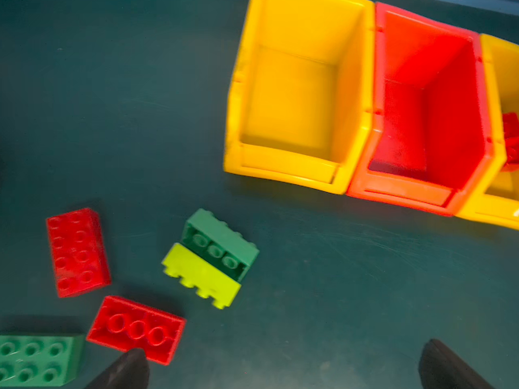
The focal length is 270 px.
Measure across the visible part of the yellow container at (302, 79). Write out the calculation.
Physical span ≈ 12.1 cm
Edges: (234, 67), (372, 95)
Span in the image = √((372 - 234)² + (95 - 67)²) = 141 px
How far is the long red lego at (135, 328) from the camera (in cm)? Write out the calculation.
Physical span ≈ 6.8 cm
Edges: (96, 316), (178, 342)
Span in the image = √((178 - 96)² + (342 - 316)²) = 86 px
Depth = focal length · physical span / span in the image = 270 · 6.8 / 86 = 21.3 cm
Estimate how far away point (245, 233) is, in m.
0.268
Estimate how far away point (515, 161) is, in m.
0.320
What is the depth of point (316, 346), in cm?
25.2
